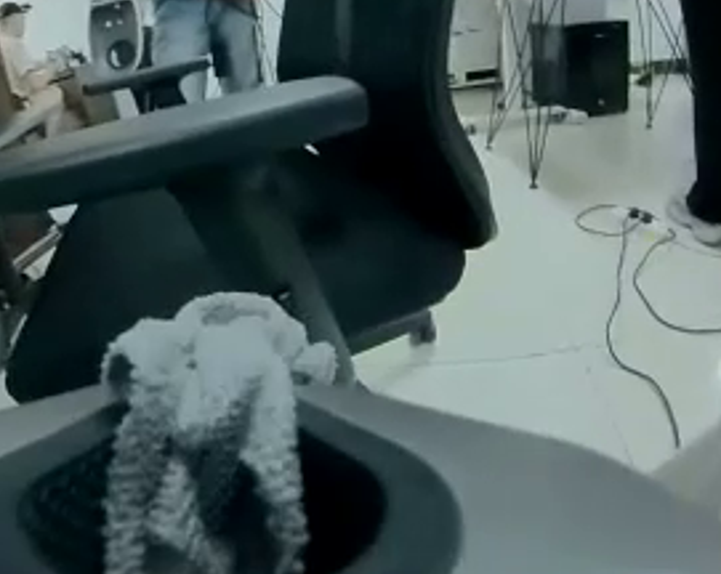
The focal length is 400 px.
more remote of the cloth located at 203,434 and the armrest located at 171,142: the armrest
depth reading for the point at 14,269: 32.3 inches
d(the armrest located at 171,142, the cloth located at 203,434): 5.9 inches
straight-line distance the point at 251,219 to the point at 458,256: 10.5 inches
